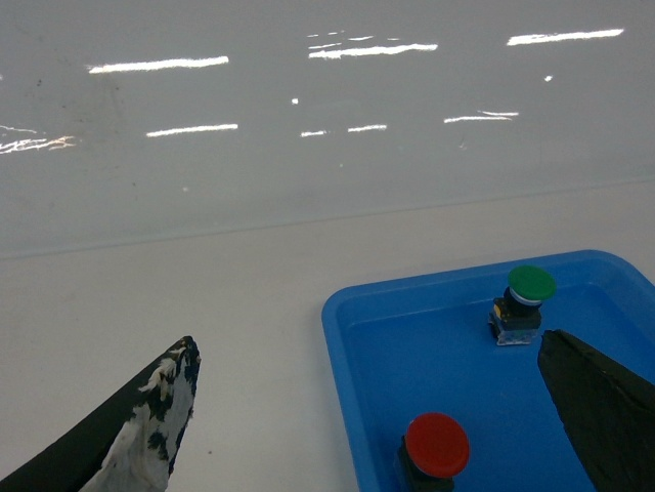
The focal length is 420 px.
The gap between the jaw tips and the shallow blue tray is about 0.30m.
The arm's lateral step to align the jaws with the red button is 0.05m to the right.
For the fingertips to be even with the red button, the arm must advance 0.09m.
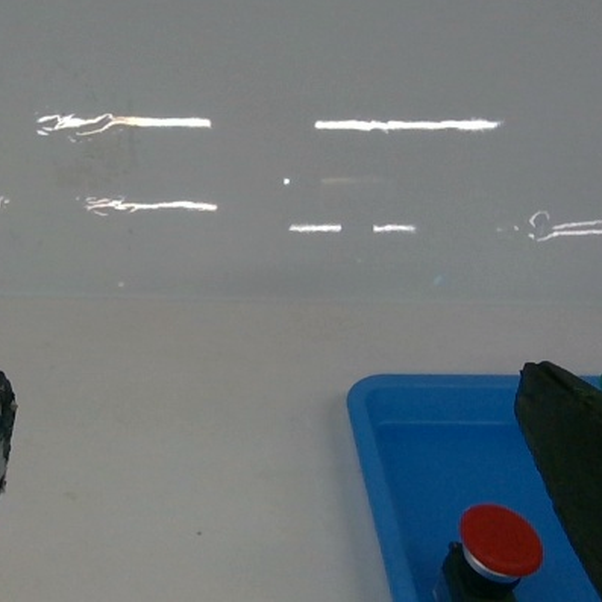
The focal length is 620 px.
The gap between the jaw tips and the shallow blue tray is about 0.41m.
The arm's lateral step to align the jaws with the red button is 0.13m to the right.
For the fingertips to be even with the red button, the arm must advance 0.11m.
